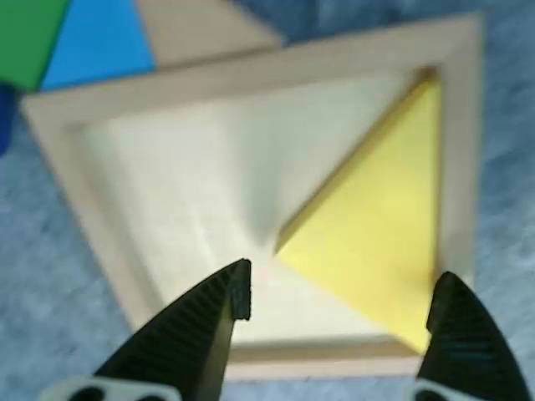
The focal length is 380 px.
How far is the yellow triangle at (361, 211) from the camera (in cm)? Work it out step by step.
True size ≈ 3.8 cm
Edges: (305, 207), (436, 217)
Size in the image = sqrt((436 - 305)^2 + (217 - 207)^2) = 131 px
Depth = focal length * true size / size in the image = 380 * 3.8 / 131 = 11.0 cm
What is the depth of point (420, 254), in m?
0.116
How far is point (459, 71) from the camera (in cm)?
9.2
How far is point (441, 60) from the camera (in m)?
0.092
